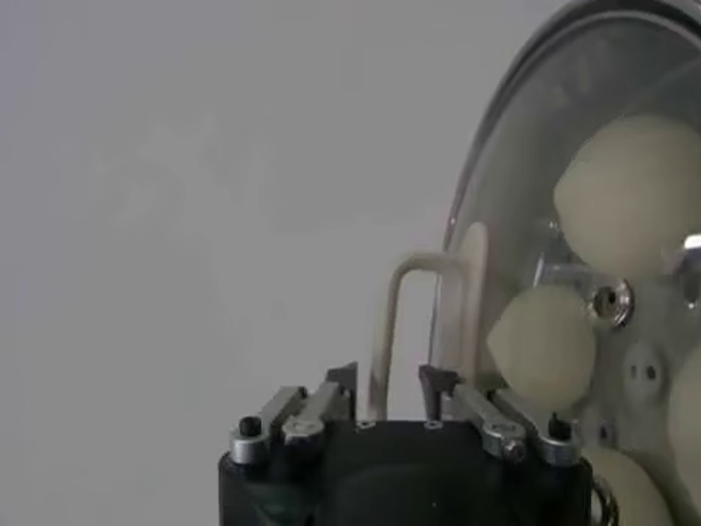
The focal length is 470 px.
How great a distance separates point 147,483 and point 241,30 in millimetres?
503

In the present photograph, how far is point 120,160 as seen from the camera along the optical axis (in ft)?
1.696

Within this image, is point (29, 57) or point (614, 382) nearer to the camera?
point (614, 382)

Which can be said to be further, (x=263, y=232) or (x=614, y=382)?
(x=263, y=232)

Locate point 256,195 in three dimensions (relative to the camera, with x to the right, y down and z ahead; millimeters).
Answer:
(-104, -75, 526)

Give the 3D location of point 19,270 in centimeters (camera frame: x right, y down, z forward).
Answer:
(-35.5, 0.8, 51.2)

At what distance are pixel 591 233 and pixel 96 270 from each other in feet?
1.621

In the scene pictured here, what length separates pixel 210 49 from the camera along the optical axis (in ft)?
1.696

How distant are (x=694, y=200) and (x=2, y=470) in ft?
2.167

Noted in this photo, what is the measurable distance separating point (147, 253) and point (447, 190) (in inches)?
13.47

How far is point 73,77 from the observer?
1.678 ft

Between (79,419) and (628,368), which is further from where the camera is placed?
(79,419)

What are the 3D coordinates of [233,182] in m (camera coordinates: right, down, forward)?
(-0.129, -0.089, 0.524)

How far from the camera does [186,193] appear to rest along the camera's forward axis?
1.710 ft

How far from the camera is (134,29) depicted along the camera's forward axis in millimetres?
512

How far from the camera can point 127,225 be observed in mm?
519

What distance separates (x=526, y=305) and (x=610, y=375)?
58 mm

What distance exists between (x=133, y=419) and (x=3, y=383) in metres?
0.141

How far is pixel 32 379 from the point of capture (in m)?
0.512

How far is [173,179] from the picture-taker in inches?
20.49

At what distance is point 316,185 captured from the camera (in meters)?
0.529
